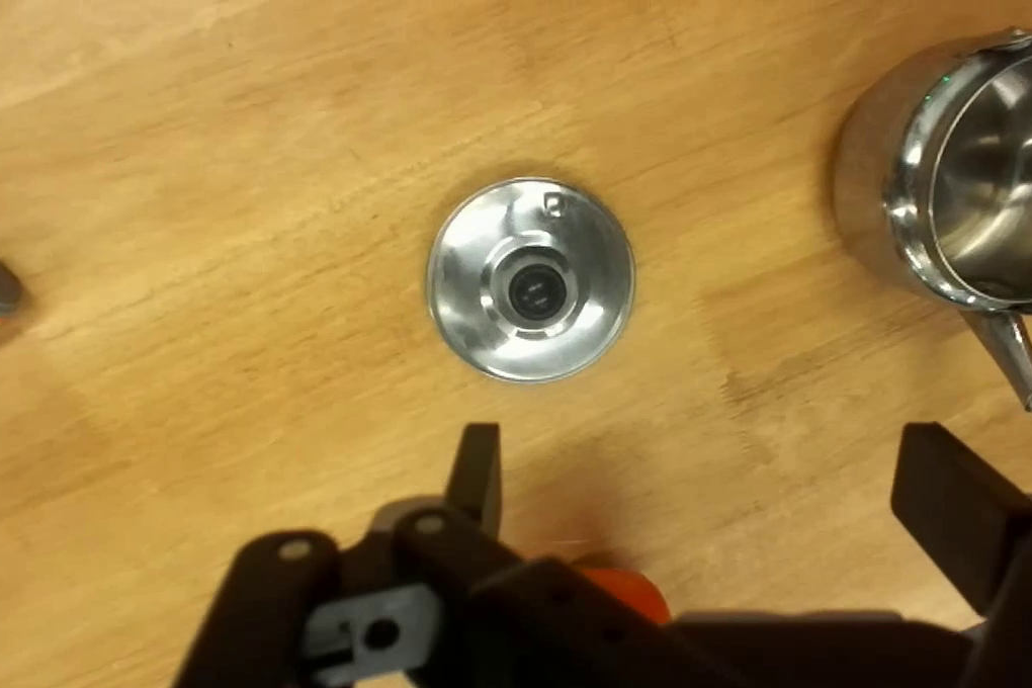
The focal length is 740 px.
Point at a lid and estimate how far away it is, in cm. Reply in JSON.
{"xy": [468, 284], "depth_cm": 33.0}
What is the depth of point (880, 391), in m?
0.396
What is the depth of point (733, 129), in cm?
34.0
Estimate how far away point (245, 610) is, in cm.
9.3
